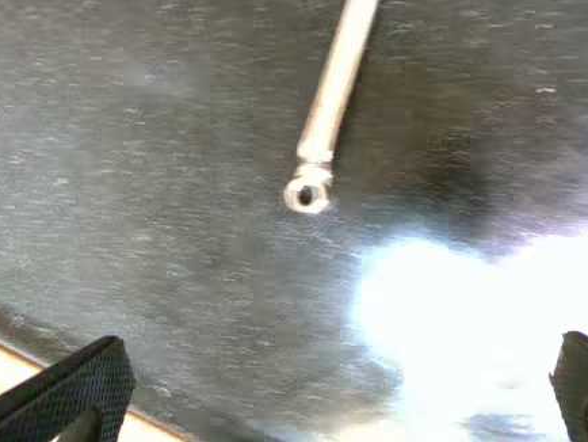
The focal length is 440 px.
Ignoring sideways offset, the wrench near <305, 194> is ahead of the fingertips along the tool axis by 12.9 centimeters.
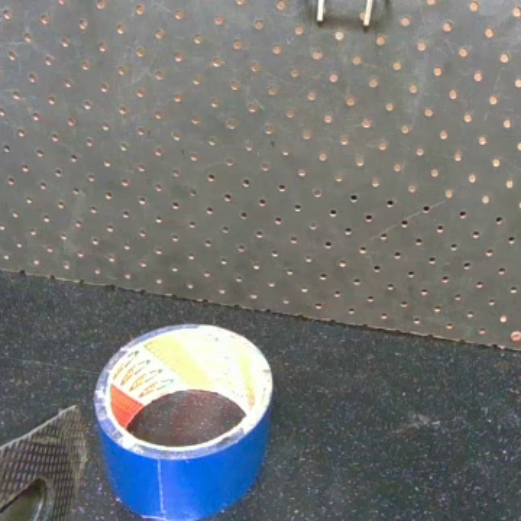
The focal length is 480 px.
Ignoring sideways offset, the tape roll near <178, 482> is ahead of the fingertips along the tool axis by 6.6 centimeters.
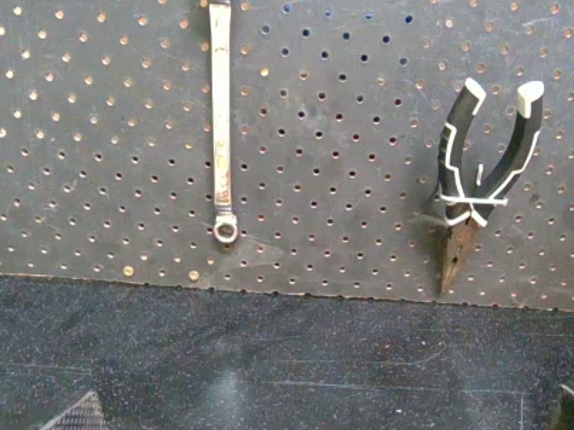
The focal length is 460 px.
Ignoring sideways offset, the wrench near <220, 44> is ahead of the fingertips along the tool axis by 24.4 centimeters.
